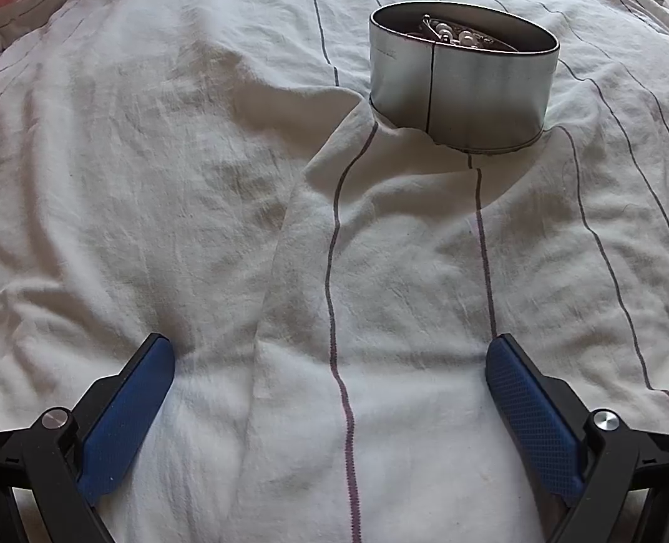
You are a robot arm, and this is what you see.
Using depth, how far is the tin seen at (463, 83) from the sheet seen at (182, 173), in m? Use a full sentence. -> As the crow flies, the tin seen at (463, 83) to the sheet seen at (182, 173) is 0.119 m.
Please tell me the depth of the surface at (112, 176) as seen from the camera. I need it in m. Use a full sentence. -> The distance from the camera to the surface at (112, 176) is 0.137 m.
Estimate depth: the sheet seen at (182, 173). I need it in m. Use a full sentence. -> From where the picture was taken, the sheet seen at (182, 173) is about 0.136 m away.
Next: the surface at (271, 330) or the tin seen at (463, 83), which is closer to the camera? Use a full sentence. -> In the depth comparison of the surface at (271, 330) and the tin seen at (463, 83), the closer one is the surface at (271, 330).
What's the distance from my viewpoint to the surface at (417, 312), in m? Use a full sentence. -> Relative to the camera, the surface at (417, 312) sits at a depth of 0.115 m.
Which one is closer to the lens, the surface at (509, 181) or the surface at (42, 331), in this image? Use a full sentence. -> When the surface at (509, 181) and the surface at (42, 331) are compared by distance to the camera, the closer is the surface at (42, 331).
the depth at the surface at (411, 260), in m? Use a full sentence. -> From the lens, the surface at (411, 260) is about 0.124 m away.
